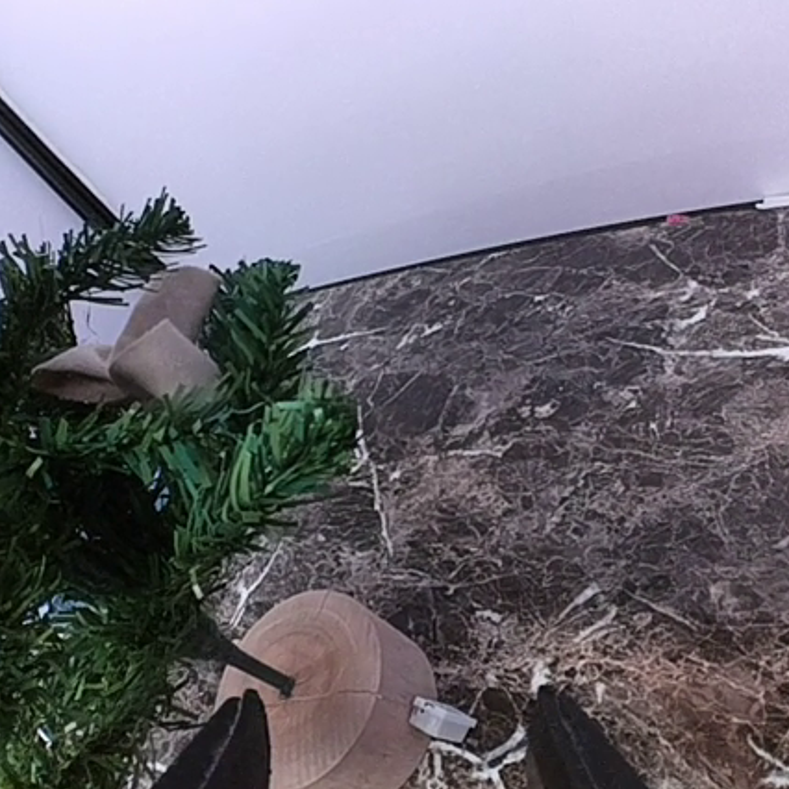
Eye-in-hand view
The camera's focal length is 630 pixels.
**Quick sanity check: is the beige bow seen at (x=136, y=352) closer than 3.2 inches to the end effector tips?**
no

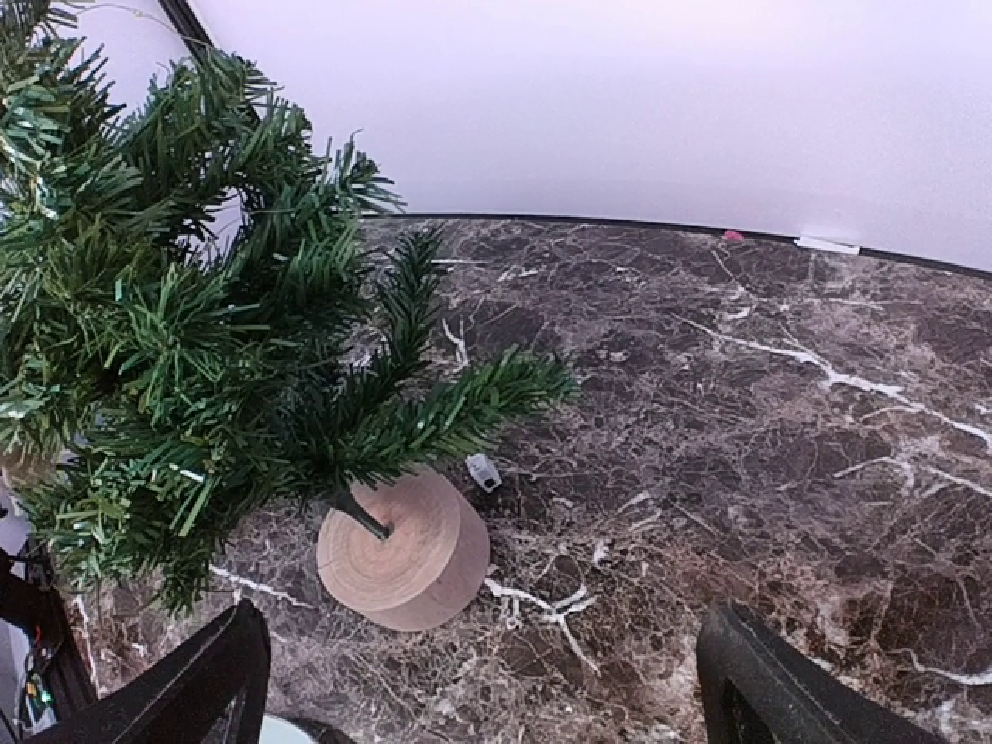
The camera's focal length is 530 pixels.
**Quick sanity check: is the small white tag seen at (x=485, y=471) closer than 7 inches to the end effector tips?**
no

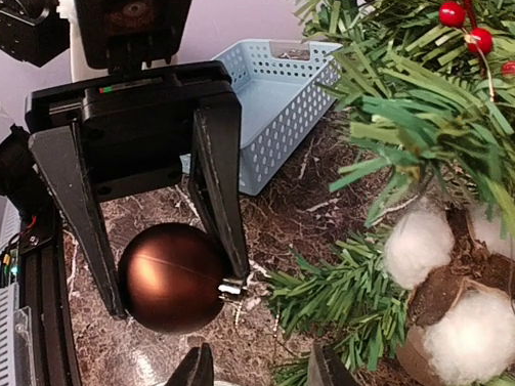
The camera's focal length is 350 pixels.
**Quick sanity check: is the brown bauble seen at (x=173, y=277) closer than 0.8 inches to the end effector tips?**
no

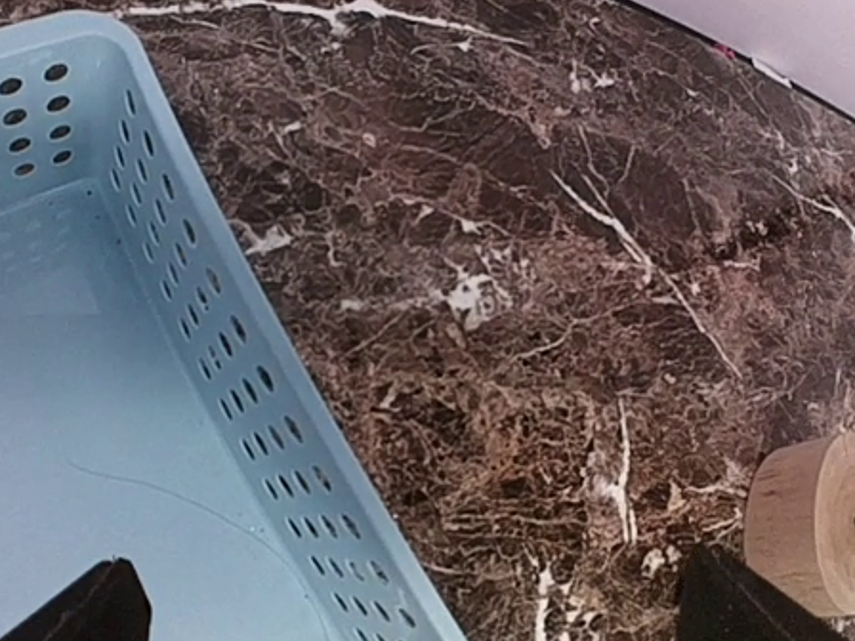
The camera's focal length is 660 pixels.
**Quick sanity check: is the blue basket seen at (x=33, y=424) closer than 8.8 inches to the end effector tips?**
yes

